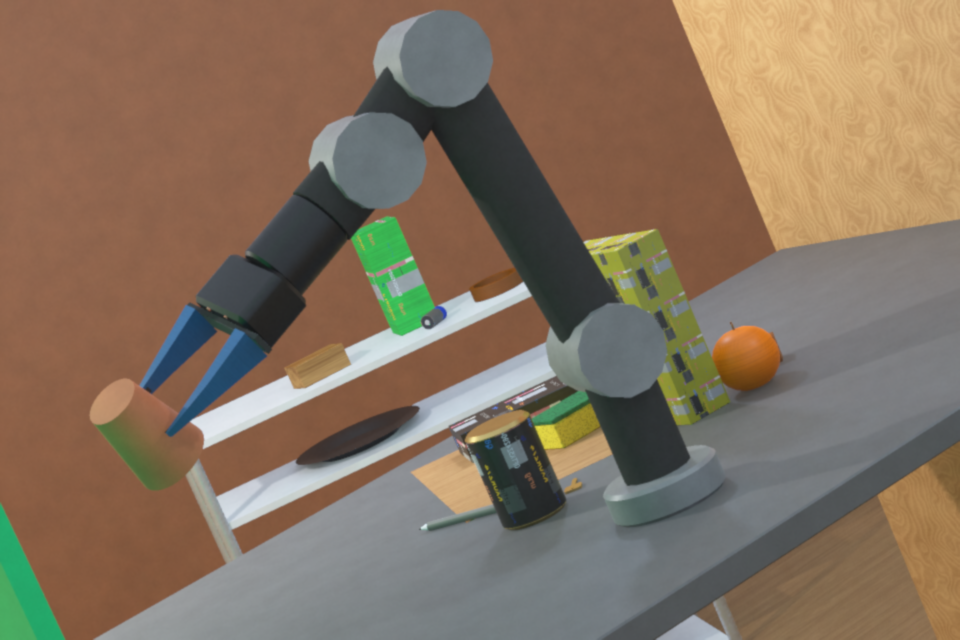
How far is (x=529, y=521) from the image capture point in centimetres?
267.4

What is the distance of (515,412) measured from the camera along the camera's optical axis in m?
2.706

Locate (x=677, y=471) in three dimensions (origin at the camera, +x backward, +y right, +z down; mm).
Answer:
(-2495, 194, 149)

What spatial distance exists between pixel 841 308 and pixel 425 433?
4.262 feet

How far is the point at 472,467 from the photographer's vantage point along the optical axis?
121.09 inches

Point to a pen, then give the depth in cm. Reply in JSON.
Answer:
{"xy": [459, 518], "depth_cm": 282.1}

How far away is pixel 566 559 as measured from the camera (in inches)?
98.18

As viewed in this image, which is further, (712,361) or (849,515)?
(849,515)

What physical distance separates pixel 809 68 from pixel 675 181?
2.689 m

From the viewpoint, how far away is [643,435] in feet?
8.174

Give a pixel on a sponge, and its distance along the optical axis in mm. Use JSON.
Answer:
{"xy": [566, 422], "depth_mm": 2967}

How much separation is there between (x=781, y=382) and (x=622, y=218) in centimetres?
324.6

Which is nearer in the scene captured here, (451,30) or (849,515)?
(451,30)

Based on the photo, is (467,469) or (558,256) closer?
(558,256)

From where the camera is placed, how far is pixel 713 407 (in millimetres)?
2828

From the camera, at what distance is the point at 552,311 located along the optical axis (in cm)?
247.8

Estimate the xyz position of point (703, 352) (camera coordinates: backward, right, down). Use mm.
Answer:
(-2826, 248, 36)

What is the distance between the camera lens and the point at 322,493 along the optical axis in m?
5.955

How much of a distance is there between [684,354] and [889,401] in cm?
32.0
